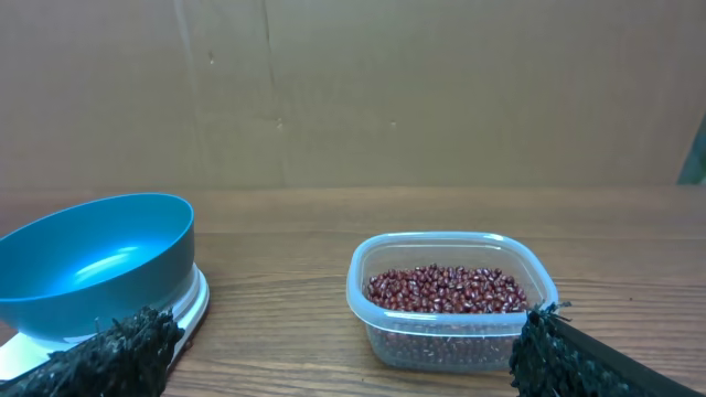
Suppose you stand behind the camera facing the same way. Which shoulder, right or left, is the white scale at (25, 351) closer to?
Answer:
left
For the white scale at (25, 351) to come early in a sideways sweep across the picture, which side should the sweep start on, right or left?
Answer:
left
